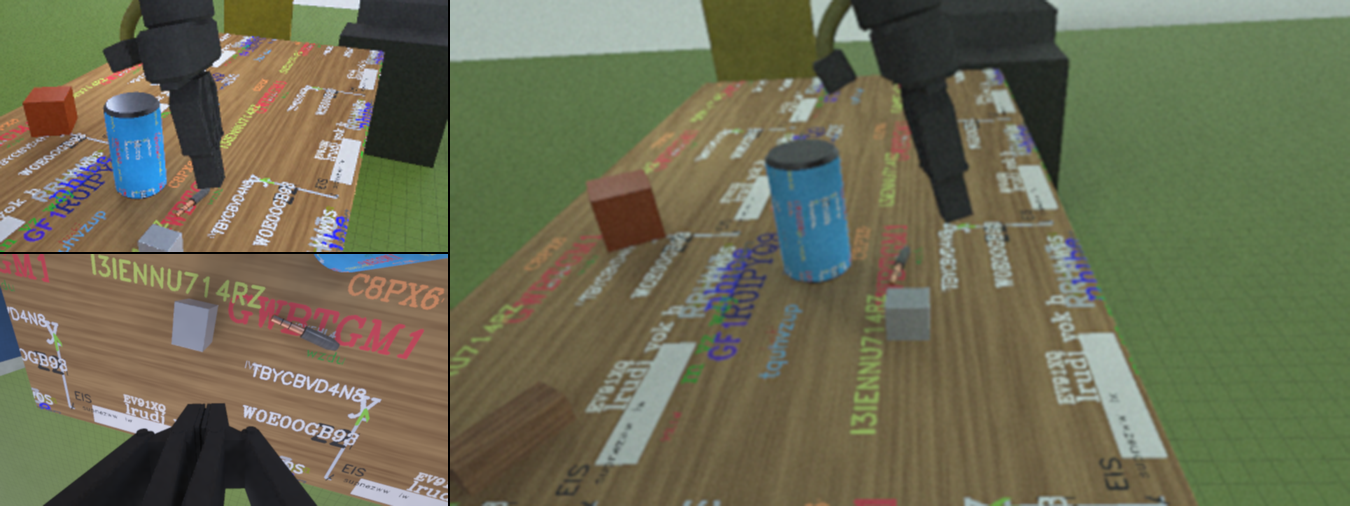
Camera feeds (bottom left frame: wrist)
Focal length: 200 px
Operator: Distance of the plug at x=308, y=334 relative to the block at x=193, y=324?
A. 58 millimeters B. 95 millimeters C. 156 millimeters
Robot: B. 95 millimeters
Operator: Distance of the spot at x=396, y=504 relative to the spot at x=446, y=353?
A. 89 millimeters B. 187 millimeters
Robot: B. 187 millimeters
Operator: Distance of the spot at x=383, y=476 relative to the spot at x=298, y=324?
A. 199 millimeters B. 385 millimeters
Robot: A. 199 millimeters
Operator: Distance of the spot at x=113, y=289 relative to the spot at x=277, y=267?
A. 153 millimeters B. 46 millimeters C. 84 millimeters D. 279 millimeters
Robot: A. 153 millimeters
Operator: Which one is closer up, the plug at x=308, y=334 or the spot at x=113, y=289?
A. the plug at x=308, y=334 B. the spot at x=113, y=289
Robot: A. the plug at x=308, y=334
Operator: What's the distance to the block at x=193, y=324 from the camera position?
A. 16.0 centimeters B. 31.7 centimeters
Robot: A. 16.0 centimeters
